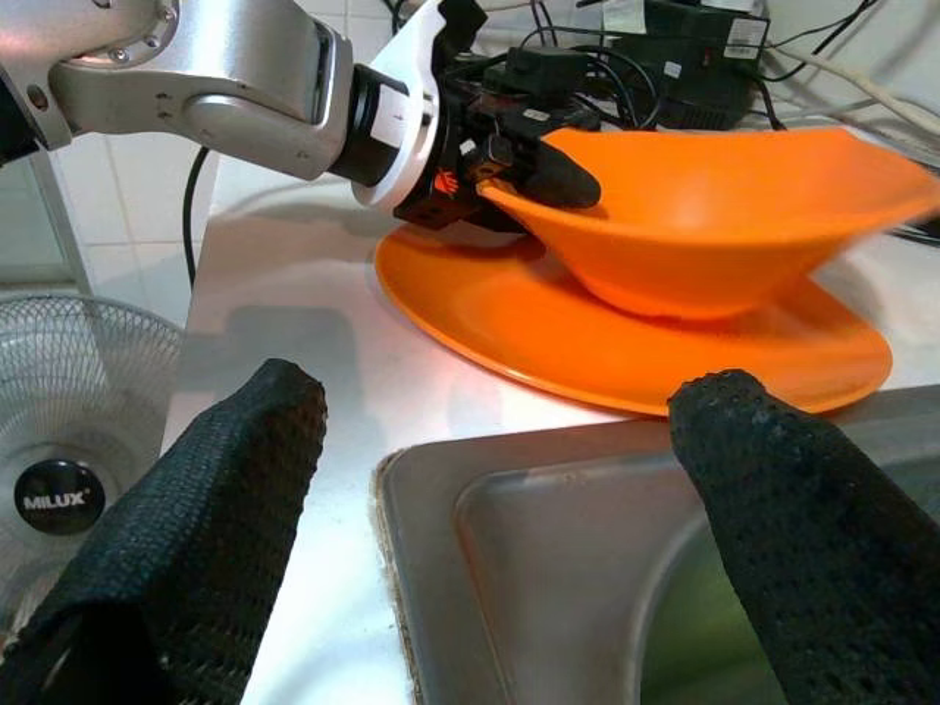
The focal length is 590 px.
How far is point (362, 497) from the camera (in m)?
0.172
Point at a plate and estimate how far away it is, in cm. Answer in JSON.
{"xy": [488, 293], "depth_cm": 27.6}
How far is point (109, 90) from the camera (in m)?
0.196
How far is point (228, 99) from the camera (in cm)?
20.7
